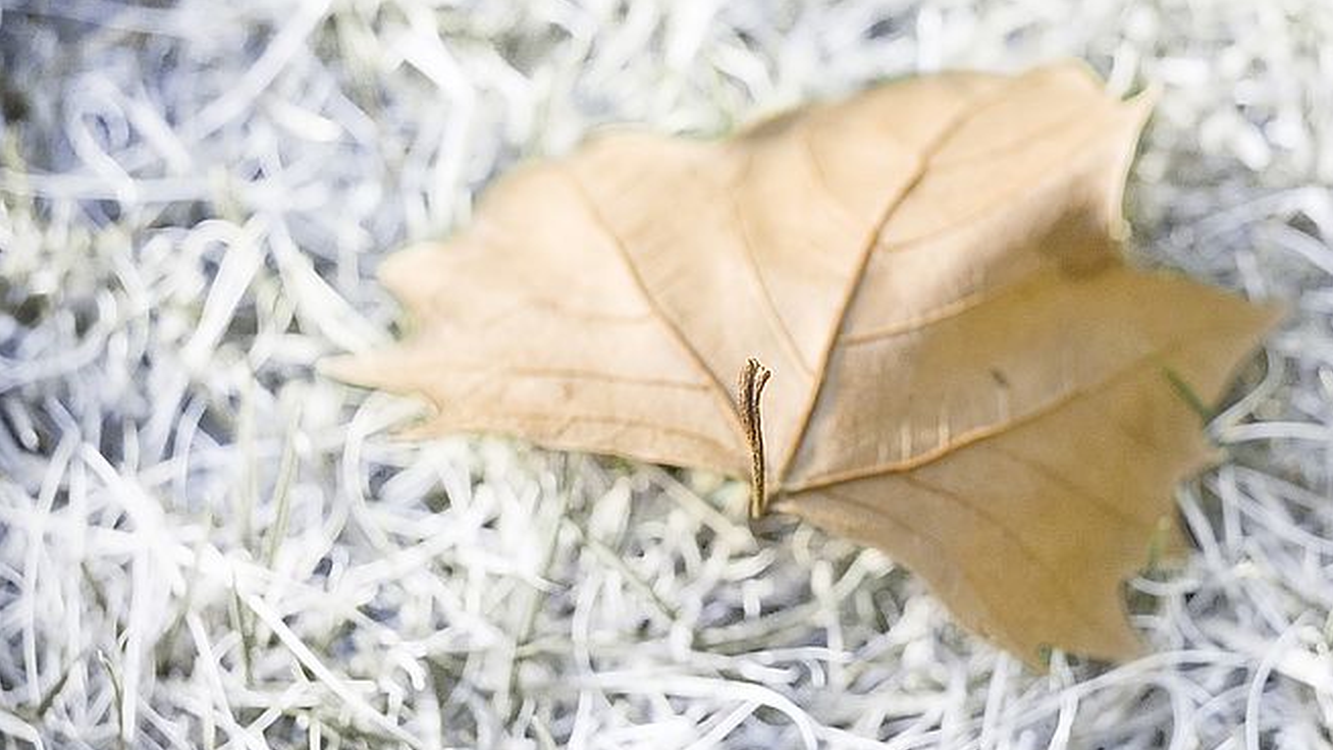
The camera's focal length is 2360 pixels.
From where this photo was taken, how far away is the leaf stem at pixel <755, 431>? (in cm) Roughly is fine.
About 33 cm from the camera.
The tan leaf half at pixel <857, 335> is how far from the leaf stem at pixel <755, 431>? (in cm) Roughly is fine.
2 cm
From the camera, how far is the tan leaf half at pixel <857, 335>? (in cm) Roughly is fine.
Roughly 34 cm.
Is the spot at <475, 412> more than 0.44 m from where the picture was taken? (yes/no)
No.
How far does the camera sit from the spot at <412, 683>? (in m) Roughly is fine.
0.35 m.
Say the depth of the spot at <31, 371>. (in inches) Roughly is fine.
The spot at <31, 371> sits about 15 in away.
